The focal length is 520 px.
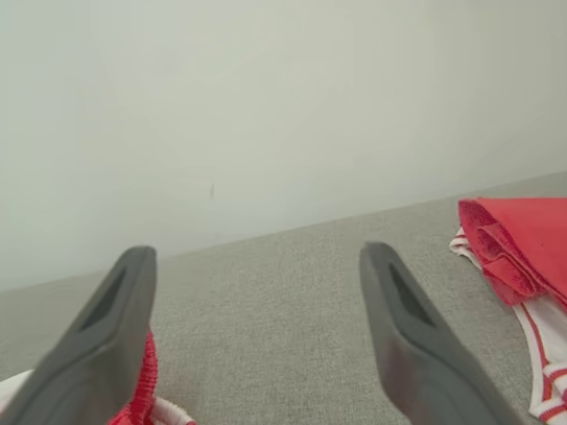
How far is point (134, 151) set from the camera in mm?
592

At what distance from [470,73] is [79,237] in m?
0.490

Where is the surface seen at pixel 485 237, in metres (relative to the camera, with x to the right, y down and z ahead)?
(0.119, 0.015, 0.304)

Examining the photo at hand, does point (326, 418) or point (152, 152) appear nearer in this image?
point (326, 418)

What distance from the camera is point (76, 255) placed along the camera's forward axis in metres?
0.648

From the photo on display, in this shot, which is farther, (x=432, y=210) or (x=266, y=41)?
(x=266, y=41)

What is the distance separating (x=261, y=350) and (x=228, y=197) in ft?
1.091

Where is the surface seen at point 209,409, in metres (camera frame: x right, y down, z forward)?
(-0.039, 0.103, 0.262)

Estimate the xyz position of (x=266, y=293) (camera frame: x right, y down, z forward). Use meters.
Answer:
(-0.012, 0.056, 0.354)

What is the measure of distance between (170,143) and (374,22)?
0.253 meters

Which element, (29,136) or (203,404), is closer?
(203,404)

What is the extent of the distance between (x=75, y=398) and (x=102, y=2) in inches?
21.26

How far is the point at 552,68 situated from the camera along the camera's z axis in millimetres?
538

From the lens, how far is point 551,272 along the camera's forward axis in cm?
24.8

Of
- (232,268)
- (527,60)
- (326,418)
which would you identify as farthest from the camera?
(527,60)

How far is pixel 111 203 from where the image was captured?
618 millimetres

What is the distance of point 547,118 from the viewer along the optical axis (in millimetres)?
559

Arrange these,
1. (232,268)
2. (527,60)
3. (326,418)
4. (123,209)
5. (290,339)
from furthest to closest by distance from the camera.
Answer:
(123,209)
(527,60)
(232,268)
(290,339)
(326,418)

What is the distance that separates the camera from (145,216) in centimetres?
62.3

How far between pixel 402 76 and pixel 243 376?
0.385m

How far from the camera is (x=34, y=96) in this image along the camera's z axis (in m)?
0.572

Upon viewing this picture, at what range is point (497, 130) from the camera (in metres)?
0.565

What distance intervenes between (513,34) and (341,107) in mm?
183
